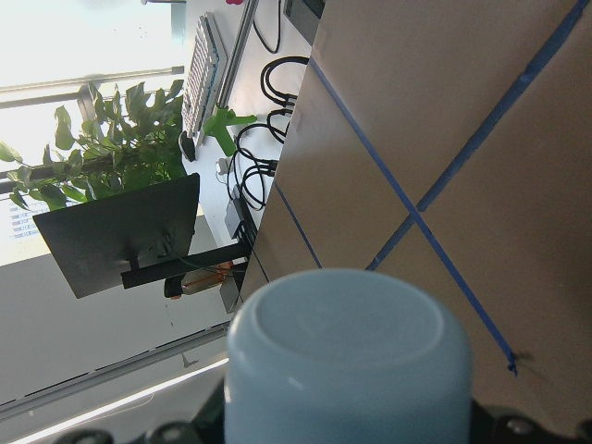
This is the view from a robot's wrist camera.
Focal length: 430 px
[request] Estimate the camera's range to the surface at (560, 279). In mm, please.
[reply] 310 millimetres
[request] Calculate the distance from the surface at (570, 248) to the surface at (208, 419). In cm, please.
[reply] 28.1 centimetres
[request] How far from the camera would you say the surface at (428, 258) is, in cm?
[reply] 43.0 centimetres
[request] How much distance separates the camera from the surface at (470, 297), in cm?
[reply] 39.3 centimetres
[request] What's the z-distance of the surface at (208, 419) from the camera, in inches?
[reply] 4.7 inches
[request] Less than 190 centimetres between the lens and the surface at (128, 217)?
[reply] yes
